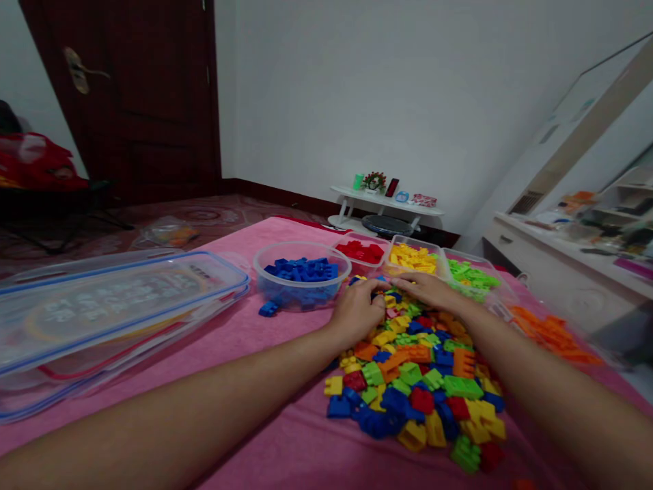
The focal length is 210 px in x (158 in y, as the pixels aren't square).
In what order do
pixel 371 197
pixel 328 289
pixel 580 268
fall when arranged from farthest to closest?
1. pixel 371 197
2. pixel 580 268
3. pixel 328 289

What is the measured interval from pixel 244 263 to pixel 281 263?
0.197 feet

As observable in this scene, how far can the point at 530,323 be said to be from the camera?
12.09 inches

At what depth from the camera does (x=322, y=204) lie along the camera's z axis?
91.59 inches

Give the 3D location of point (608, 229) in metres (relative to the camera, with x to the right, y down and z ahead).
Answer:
(1.334, -0.096, 0.808)

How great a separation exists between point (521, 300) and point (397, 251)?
341mm

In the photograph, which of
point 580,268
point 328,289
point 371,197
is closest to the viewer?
point 328,289

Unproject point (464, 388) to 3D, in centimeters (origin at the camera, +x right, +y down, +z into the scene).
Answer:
(15.5, 21.5, 21.7)

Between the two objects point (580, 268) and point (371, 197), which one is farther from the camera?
point (371, 197)

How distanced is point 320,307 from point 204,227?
1919mm

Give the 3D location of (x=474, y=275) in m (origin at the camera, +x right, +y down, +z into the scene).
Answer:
(0.370, 0.099, 0.476)

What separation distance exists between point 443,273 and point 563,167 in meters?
1.30

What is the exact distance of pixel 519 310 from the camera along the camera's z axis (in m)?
0.34

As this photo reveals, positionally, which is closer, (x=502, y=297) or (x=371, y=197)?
(x=502, y=297)

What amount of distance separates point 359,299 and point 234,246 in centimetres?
34.0

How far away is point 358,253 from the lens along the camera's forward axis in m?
0.48

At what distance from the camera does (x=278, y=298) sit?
0.34 metres

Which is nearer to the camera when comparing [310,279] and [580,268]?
[310,279]

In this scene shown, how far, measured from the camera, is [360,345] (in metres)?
0.28

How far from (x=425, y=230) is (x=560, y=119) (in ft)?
3.95

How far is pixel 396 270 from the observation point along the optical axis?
47.1cm

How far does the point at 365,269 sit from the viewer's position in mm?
431

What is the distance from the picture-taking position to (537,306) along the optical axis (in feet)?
1.46
